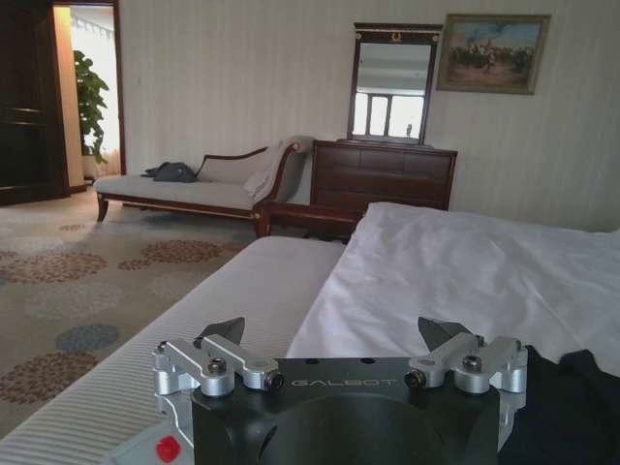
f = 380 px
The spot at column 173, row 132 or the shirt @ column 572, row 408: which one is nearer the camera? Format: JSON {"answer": "shirt @ column 572, row 408"}
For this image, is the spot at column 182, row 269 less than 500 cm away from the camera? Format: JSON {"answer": true}
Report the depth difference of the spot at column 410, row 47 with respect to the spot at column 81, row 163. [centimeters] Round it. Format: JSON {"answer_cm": -131}
